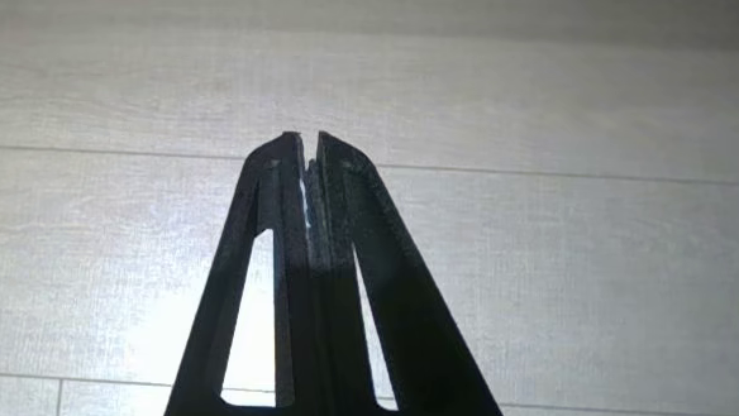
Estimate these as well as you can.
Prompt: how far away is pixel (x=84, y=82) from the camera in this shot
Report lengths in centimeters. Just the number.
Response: 71.5

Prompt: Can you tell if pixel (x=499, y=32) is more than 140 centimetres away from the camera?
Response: nope

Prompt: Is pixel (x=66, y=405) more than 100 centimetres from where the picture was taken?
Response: nope

